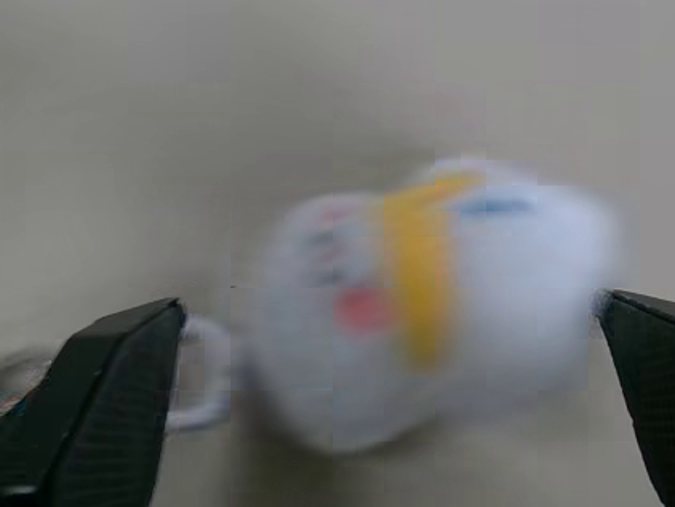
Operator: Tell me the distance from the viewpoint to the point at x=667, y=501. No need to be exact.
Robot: 8 cm
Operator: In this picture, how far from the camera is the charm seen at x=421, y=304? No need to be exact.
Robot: 11 cm
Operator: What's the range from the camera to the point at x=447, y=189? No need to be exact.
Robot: 11 cm
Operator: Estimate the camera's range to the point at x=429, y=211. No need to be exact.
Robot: 11 cm
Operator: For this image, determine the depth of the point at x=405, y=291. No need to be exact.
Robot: 11 cm
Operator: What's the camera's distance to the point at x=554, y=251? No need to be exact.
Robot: 11 cm
